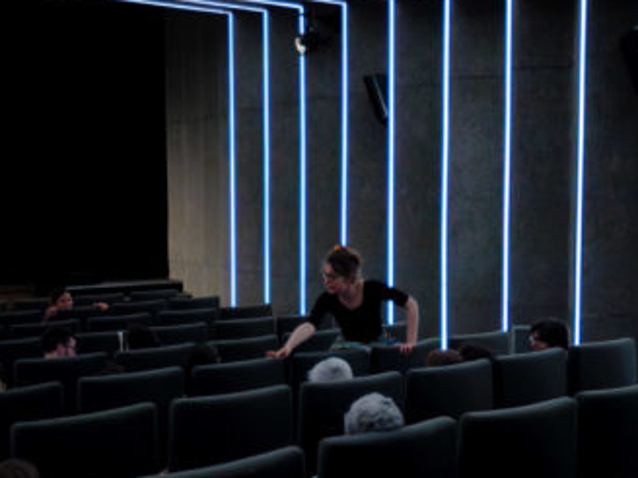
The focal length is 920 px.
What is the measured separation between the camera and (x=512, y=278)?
8594 millimetres

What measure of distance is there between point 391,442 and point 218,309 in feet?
19.8

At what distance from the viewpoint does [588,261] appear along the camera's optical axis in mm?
7911

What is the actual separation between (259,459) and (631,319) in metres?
5.93

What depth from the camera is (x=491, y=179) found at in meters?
8.93

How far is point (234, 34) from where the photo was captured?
12.2 meters

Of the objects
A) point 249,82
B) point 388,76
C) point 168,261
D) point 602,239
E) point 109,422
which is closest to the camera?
point 109,422

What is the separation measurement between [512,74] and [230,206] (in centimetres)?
509

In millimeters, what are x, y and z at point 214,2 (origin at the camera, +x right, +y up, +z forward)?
(-1217, 2759, 10970)

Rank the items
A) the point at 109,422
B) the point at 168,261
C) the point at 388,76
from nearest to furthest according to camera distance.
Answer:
the point at 109,422 → the point at 388,76 → the point at 168,261

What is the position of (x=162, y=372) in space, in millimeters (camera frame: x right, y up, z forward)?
(-771, -657, 4526)

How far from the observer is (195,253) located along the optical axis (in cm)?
1372

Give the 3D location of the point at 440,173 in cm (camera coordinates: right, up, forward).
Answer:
(124, 66, 945)

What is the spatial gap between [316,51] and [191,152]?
3451 millimetres

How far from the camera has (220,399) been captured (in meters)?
3.63

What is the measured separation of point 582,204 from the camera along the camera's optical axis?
7.91m

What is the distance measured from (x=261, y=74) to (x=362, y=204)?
9.12 feet

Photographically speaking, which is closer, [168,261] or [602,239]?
[602,239]

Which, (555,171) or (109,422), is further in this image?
(555,171)

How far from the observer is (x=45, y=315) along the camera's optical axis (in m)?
8.32

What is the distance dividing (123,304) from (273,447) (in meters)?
6.00

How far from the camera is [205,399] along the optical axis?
3609 mm

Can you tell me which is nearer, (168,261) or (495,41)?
(495,41)
